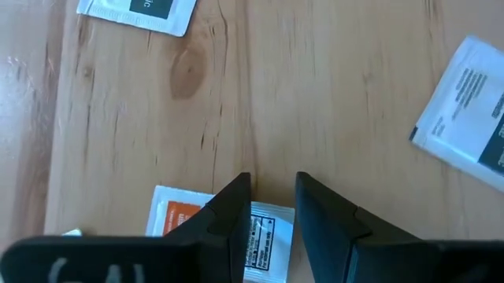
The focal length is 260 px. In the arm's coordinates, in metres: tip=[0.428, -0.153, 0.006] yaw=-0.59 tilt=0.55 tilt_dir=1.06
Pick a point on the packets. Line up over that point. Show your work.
Packets: pixel (472, 110)
Going straight down, the gripper lands at: (277, 187)
Error right in the picture: about 0.083 m
Error up in the picture: about 0.032 m
Picture right, in the arm's axes = (cos(yaw), sin(yaw)) = (cos(-0.59), sin(-0.59)) = (0.831, -0.556)
Picture up, in the arm's axes = (-sin(yaw), cos(yaw)) = (0.556, 0.831)
Move = error right * picture right + error up * picture up = 0.083 * (0.831, -0.556) + 0.032 * (0.556, 0.831) = (0.087, -0.020) m
Goal = tip + move = (0.428, -0.153) + (0.087, -0.020) = (0.515, -0.173) m
Length of the move = sqrt(0.087^2 + (-0.020)^2) = 0.089 m
Already lined up (within 0.02 m)? 0.089 >= 0.02, so no
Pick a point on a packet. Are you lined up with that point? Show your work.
Packet: pixel (260, 235)
Going straight down, the gripper lands at: (277, 187)
Error right in the picture: about -0.008 m
Error up in the picture: about -0.020 m
Picture right, in the arm's axes = (cos(yaw), sin(yaw)) = (cos(-0.59), sin(-0.59)) = (0.831, -0.556)
Picture up, in the arm's axes = (-sin(yaw), cos(yaw)) = (0.556, 0.831)
Move = error right * picture right + error up * picture up = -0.008 * (0.831, -0.556) + (-0.020) * (0.556, 0.831) = (-0.018, -0.012) m
Goal = tip + move = (0.428, -0.153) + (-0.018, -0.012) = (0.410, -0.165) m
Length of the move = sqrt((-0.018)^2 + (-0.012)^2) = 0.022 m
Lined up (within 0.02 m)? 0.022 >= 0.02, so no
